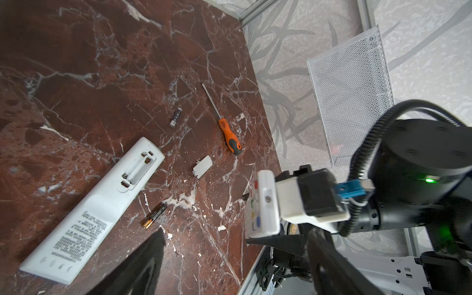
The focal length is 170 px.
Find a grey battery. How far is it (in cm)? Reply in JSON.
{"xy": [177, 112], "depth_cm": 33.9}
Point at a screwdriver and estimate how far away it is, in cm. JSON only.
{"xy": [233, 143], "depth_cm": 44.1}
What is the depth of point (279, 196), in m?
0.143
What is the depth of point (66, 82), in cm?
22.1
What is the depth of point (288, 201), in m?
0.137
